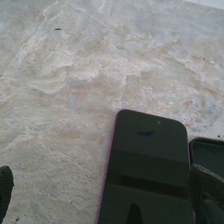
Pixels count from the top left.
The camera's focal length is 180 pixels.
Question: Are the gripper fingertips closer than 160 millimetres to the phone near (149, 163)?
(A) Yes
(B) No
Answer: A

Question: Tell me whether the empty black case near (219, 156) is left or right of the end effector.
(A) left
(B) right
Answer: B

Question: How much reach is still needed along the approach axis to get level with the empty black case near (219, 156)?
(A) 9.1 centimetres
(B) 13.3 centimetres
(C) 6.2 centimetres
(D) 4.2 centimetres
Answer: C

